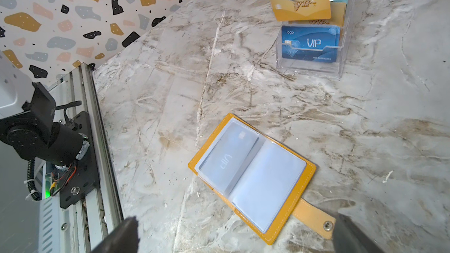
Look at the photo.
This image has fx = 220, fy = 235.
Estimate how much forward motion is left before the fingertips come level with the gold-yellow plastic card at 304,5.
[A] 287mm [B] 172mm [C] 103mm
[A]
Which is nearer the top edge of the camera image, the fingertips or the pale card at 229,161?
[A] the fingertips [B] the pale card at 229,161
[B]
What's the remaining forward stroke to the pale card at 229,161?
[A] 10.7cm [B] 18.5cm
[B]
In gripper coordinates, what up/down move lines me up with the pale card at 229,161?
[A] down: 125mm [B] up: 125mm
[A]
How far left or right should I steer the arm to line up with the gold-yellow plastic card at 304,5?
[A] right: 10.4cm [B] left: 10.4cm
[A]
